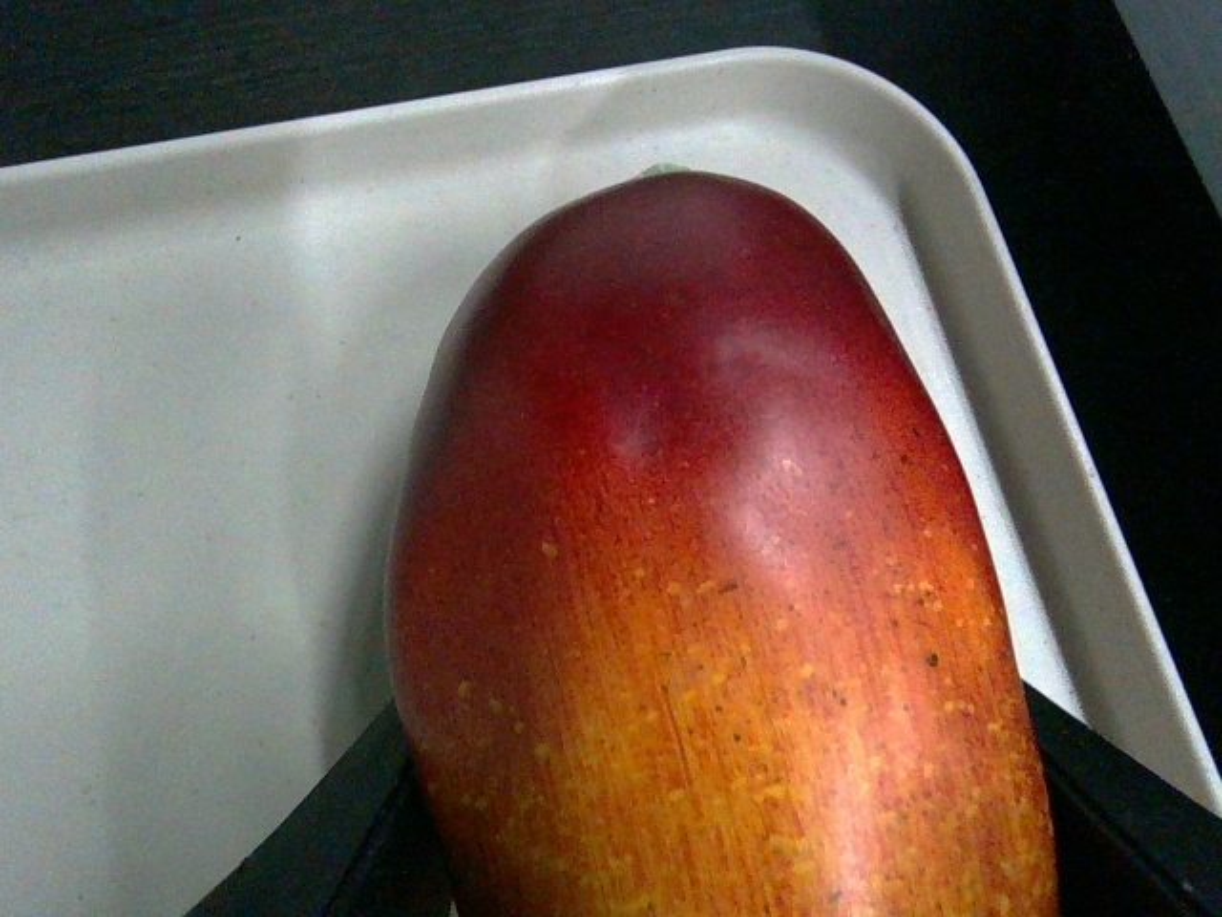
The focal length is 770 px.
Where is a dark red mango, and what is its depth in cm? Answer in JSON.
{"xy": [707, 575], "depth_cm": 6.1}
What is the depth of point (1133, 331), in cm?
12.9
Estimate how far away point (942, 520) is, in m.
0.067
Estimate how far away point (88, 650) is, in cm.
10.7
